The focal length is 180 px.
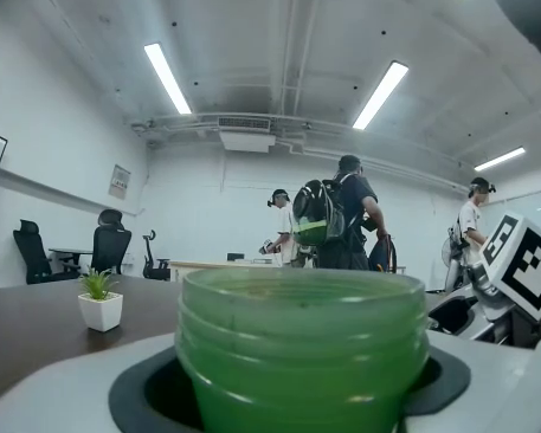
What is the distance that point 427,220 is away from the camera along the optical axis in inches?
131.94

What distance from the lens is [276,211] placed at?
3531 mm

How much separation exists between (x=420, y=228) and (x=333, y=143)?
288.5 centimetres

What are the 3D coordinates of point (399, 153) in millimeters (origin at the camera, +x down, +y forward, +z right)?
(-1614, 3488, 2965)

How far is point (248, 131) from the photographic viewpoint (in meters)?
3.092

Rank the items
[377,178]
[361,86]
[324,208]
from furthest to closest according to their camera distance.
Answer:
[377,178]
[361,86]
[324,208]

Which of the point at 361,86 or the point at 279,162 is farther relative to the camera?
the point at 279,162

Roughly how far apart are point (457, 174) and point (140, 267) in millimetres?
8244

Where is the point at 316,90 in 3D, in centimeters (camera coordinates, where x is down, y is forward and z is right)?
(-220.3, 273.4, 71.2)

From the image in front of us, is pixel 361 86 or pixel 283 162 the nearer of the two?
pixel 361 86

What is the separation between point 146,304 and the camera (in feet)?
1.101

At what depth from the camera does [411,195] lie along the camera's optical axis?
11.398 feet

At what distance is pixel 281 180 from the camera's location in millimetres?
3650

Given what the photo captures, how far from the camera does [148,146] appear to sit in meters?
3.666

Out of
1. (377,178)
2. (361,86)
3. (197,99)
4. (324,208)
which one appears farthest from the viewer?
(377,178)

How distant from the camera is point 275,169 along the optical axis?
3.698 meters

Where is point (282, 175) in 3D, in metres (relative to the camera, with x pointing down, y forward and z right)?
(-0.845, 3.671, 0.232)

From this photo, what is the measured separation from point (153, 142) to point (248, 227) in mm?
3003

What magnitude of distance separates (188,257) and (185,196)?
1.215 metres

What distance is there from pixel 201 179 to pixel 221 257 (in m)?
1.645

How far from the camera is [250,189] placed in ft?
11.866

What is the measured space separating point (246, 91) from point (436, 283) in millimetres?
5806
